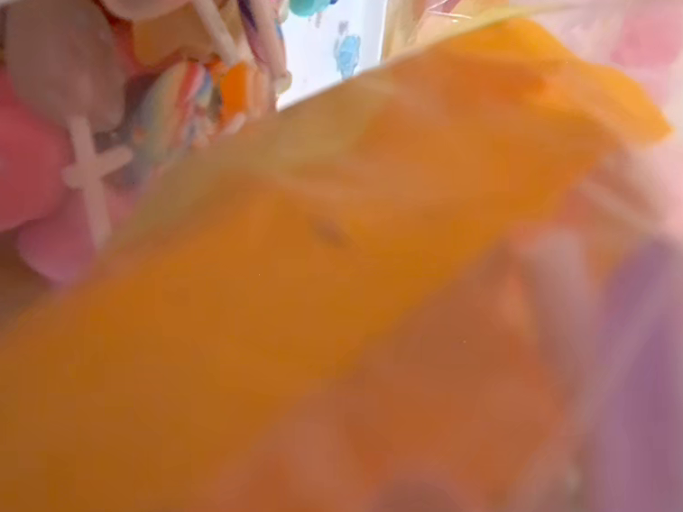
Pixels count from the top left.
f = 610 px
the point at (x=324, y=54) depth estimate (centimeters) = 25.6
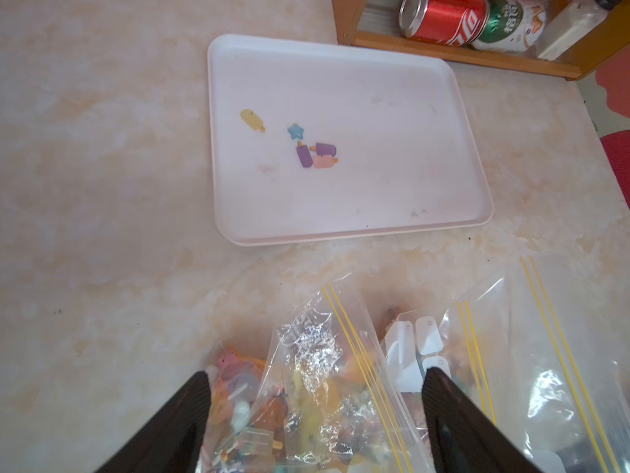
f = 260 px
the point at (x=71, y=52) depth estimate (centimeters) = 30.2
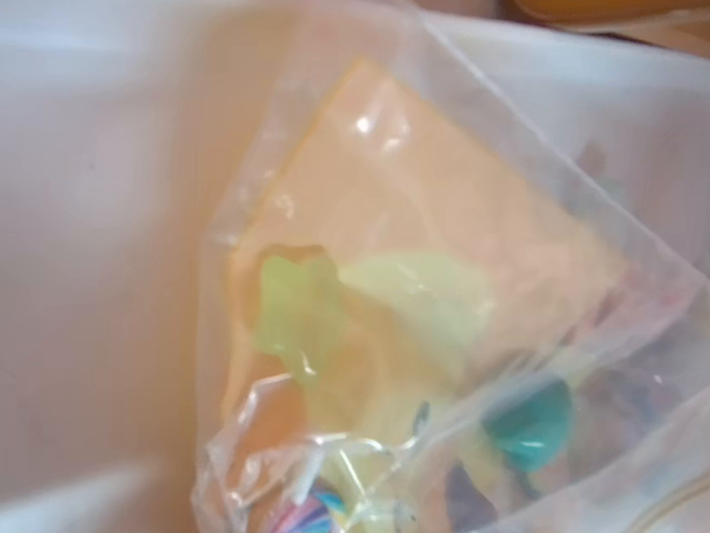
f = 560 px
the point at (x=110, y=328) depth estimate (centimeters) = 9.0
